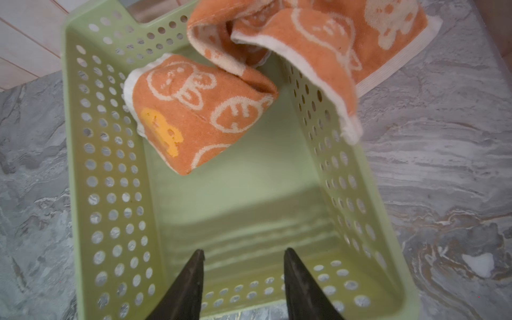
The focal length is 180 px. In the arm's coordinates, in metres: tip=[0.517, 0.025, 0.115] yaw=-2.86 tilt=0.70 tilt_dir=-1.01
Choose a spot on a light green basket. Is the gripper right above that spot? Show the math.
Light green basket: pixel (287, 190)
Spot straight below the gripper: (263, 227)
Offset right in the picture ~ 0.025 m
Offset up in the picture ~ 0.035 m
Picture right, in the arm's axes = (cos(yaw), sin(yaw)) = (cos(-2.86), sin(-2.86)) = (-0.961, -0.278)
Picture up, in the arm's axes = (-sin(yaw), cos(yaw)) = (0.278, -0.961)
Move = offset right * picture right + offset up * picture up = 0.025 * (-0.961, -0.278) + 0.035 * (0.278, -0.961) = (-0.014, -0.041) m
Target = tip + move = (0.517, 0.025) + (-0.014, -0.041) = (0.503, -0.016) m
Distance to move = sqrt((-0.014)**2 + (-0.041)**2) = 0.043 m
Lined up (within 0.02 m)? 0.043 >= 0.02, so no
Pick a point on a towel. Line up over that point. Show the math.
Towel: pixel (384, 24)
Spot straight below the gripper: (263, 227)
Offset right in the picture ~ 0.126 m
Offset up in the picture ~ 0.184 m
Picture right, in the arm's axes = (cos(yaw), sin(yaw)) = (cos(-2.86), sin(-2.86)) = (-0.961, -0.278)
Picture up, in the arm's axes = (-sin(yaw), cos(yaw)) = (0.278, -0.961)
Move = offset right * picture right + offset up * picture up = 0.126 * (-0.961, -0.278) + 0.184 * (0.278, -0.961) = (-0.070, -0.212) m
Target = tip + move = (0.517, 0.025) + (-0.070, -0.212) = (0.447, -0.187) m
Distance to move = sqrt((-0.070)**2 + (-0.212)**2) = 0.223 m
Already lined up (within 0.02 m)? 0.223 >= 0.02, so no
